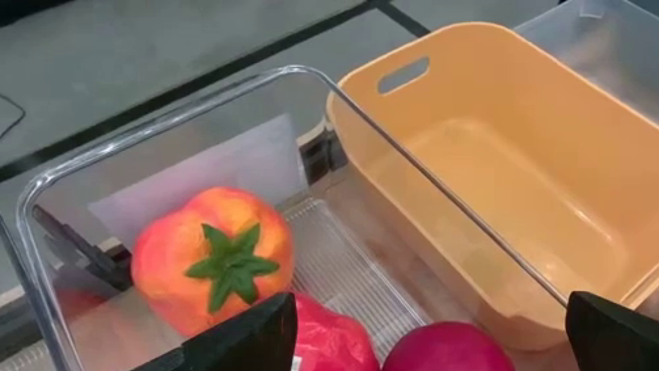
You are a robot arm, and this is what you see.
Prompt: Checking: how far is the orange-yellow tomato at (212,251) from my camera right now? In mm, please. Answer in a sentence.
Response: Seen from the camera, the orange-yellow tomato at (212,251) lies at a depth of 203 mm.

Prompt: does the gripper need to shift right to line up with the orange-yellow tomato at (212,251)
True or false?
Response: false

